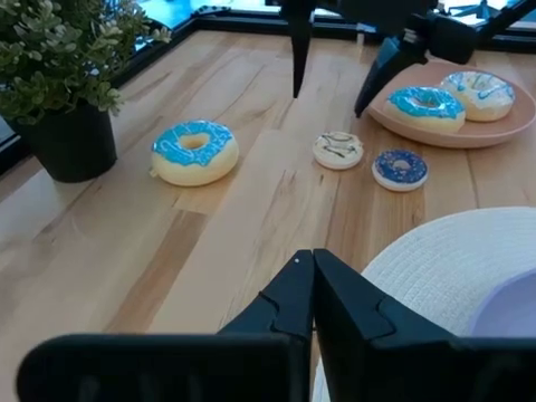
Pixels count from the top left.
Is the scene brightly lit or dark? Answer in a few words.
Brightly lit
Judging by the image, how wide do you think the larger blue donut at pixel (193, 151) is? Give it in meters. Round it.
0.08 meters.
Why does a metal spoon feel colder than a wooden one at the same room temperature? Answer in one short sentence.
Metal conducts heat away from your hand faster than wood does.
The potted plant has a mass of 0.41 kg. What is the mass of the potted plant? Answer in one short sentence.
The potted plant has a mass of 0.41 kg.
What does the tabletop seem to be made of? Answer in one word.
Wood
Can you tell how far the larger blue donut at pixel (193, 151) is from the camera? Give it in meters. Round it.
0.32 meters.
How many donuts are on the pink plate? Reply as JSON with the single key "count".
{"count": 2}
